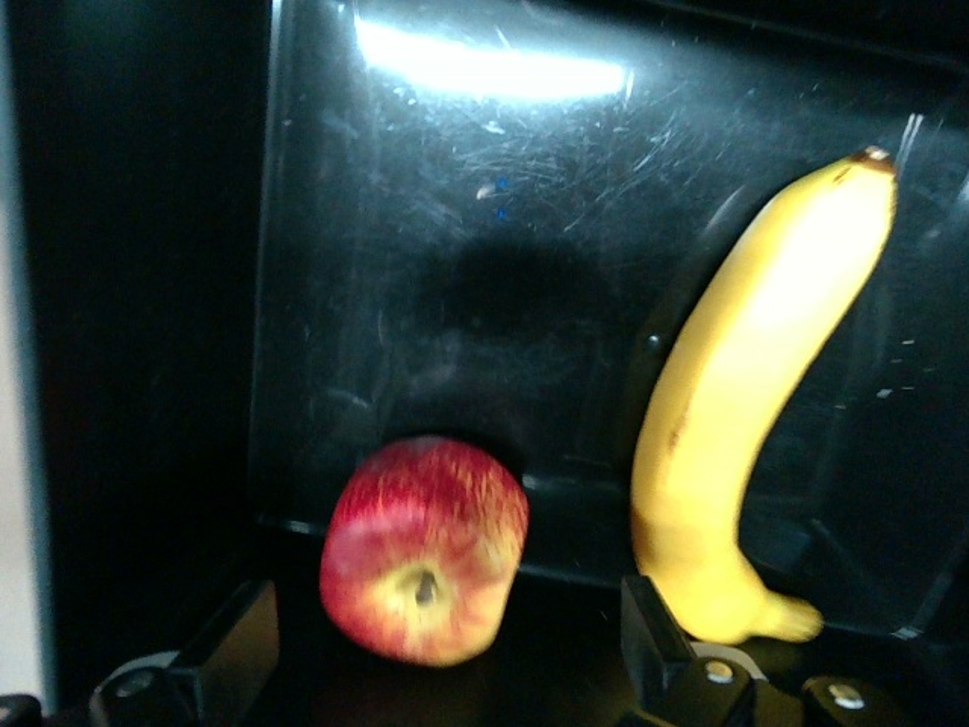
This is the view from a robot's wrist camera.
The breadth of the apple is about 6 centimetres.
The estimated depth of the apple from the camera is 18 centimetres.
